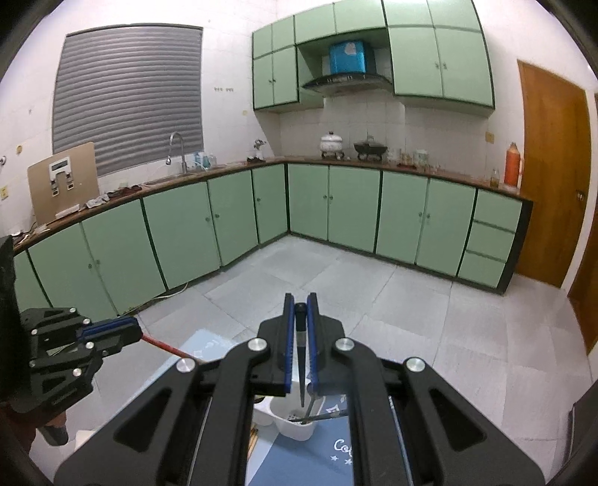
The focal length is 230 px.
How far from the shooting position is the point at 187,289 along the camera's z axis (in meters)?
1.570

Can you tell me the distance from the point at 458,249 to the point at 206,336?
167.2cm

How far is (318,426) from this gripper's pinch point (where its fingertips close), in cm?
36.3

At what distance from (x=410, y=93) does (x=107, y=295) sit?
2.519 m

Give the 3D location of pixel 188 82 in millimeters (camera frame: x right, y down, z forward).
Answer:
(-1041, -1522, 1554)

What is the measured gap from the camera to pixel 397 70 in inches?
48.55

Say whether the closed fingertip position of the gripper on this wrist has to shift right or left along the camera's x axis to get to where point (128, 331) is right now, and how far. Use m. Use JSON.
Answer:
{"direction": "left", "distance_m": 0.133}

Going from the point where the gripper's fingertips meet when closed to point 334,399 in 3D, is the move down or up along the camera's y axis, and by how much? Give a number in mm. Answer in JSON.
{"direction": "down", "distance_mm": 273}

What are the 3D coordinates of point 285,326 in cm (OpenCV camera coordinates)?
(-0.6, 3.3, 8.8)

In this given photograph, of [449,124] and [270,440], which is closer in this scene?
[270,440]

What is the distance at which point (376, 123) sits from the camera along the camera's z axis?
6.320 ft

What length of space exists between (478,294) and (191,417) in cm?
191.7

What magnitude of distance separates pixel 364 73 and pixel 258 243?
5.802 feet

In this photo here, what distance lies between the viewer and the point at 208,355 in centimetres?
48.0

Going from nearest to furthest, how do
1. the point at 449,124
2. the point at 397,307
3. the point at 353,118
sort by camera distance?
the point at 397,307 < the point at 449,124 < the point at 353,118

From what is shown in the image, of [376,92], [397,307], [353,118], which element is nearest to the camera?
[397,307]

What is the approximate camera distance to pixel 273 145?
8.631ft

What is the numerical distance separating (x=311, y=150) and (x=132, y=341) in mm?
2644

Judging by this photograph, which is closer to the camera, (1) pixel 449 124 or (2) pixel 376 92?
(1) pixel 449 124

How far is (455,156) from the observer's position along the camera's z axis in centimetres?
158.0

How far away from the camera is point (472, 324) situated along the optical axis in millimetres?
1088

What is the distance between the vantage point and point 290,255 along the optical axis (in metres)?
2.037

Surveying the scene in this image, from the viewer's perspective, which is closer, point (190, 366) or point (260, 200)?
point (190, 366)

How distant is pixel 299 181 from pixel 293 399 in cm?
198.5

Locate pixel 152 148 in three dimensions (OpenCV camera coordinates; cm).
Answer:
(-126.6, -82.5, 154.3)

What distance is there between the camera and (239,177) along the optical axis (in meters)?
1.725

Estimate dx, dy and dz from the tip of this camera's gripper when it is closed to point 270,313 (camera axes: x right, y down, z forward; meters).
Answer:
(-0.183, 0.385, 1.222)
